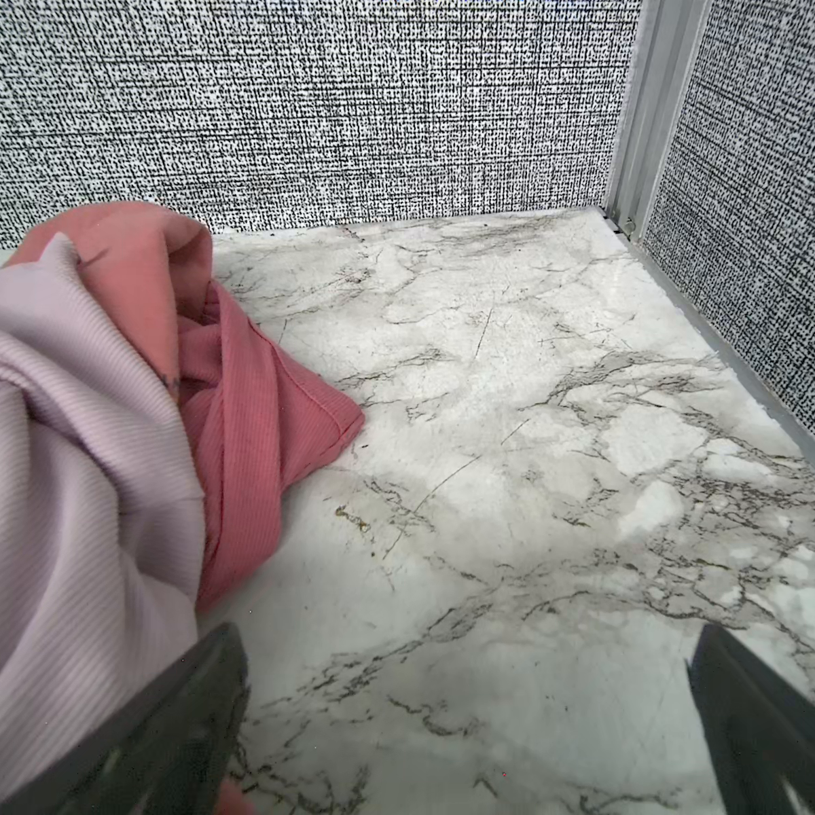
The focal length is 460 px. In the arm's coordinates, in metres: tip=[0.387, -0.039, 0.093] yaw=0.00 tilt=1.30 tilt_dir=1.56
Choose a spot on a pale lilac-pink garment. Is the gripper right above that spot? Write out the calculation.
Pale lilac-pink garment: pixel (17, 436)
Going straight down, the gripper lands at: (465, 753)
Error right in the picture: about -0.125 m
Error up in the picture: about 0.052 m
Picture right, in the arm's axes = (cos(yaw), sin(yaw)) = (cos(0.00), sin(0.00)) = (1.000, 0.000)
Picture up, in the arm's axes = (-sin(yaw), cos(yaw)) = (0.000, 1.000)
Move = error right * picture right + error up * picture up = -0.125 * (1.000, 0.000) + 0.052 * (0.000, 1.000) = (-0.125, 0.052) m
Goal = tip + move = (0.387, -0.039) + (-0.125, 0.052) = (0.262, 0.013) m
Length of the move = sqrt((-0.125)^2 + 0.052^2) = 0.135 m
Lined up (within 0.02 m)? 0.135 >= 0.02, so no
